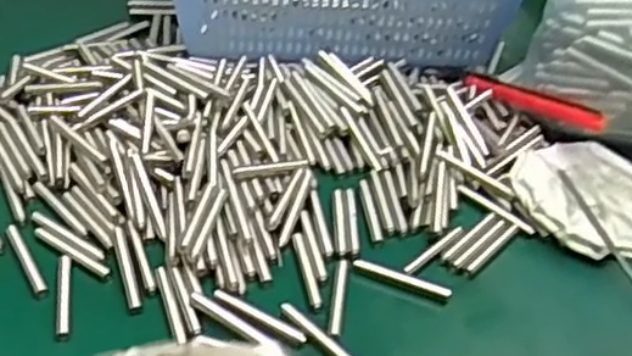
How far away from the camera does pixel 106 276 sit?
1.518ft

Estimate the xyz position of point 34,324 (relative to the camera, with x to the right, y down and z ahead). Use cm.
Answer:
(-15.5, 8.1, 43.4)

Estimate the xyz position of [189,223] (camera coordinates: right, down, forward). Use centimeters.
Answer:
(-7.6, 2.7, 47.9)

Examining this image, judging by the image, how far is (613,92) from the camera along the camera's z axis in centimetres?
59.1

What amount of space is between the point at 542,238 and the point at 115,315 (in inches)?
10.95

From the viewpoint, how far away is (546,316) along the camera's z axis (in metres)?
0.493

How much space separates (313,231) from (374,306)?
65 millimetres

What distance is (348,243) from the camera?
50.9 centimetres

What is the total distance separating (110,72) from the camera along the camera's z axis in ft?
1.904

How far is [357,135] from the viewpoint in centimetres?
58.9

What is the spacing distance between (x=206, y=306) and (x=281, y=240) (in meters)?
0.074

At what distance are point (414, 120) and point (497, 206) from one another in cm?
8.7

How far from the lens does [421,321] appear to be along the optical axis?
472 millimetres

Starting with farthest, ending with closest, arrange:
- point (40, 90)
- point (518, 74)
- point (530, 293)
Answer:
point (518, 74) > point (40, 90) > point (530, 293)

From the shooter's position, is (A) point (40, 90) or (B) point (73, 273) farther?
(A) point (40, 90)

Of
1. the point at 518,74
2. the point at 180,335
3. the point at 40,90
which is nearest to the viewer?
the point at 180,335

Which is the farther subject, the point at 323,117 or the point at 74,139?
the point at 323,117

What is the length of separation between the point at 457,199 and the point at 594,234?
0.087 meters

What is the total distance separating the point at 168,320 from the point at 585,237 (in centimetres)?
26.5

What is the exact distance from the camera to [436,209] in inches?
21.19

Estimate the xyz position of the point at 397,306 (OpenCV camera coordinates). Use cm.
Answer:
(4.7, 7.5, 47.8)

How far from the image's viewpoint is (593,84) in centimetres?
59.8

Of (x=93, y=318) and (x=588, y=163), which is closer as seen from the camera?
(x=93, y=318)
